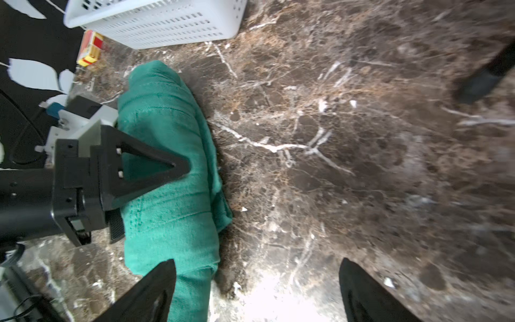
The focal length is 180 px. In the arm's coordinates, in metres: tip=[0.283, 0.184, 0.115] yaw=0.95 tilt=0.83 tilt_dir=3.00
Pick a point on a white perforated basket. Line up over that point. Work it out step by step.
White perforated basket: pixel (143, 24)
Going straight down, the gripper lands at: (300, 243)
Error right in the image ≈ -0.212 m
Error up in the image ≈ 0.295 m
Image right, in the arm's axes = (cos(yaw), sin(yaw)) = (cos(0.95), sin(0.95)) = (0.582, 0.813)
Image up, in the arm's axes = (-sin(yaw), cos(yaw)) = (-0.813, 0.582)
Move = error right · image right + error up · image up = -0.212 · (0.582, 0.813) + 0.295 · (-0.813, 0.582) = (-0.363, -0.001) m
New position = tip + move = (0.283, 0.184) + (-0.363, -0.001) = (-0.080, 0.183) m
Distance to move = √((-0.363)² + (-0.001)²) = 0.363 m
Lined up before moving (within 0.02 m)? 0.363 ≥ 0.02, so no
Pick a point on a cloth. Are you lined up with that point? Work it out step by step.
Cloth: pixel (176, 219)
Going straight down, the gripper lands at: (300, 243)
Error right in the image ≈ -0.106 m
Error up in the image ≈ 0.020 m
Image right, in the arm's axes = (cos(yaw), sin(yaw)) = (cos(0.95), sin(0.95)) = (0.582, 0.813)
Image up, in the arm's axes = (-sin(yaw), cos(yaw)) = (-0.813, 0.582)
Move = error right · image right + error up · image up = -0.106 · (0.582, 0.813) + 0.020 · (-0.813, 0.582) = (-0.078, -0.075) m
New position = tip + move = (0.283, 0.184) + (-0.078, -0.075) = (0.205, 0.109) m
Distance to move = √((-0.078)² + (-0.075)²) = 0.108 m
Lined up (within 0.02 m)? 0.108 ≥ 0.02, so no
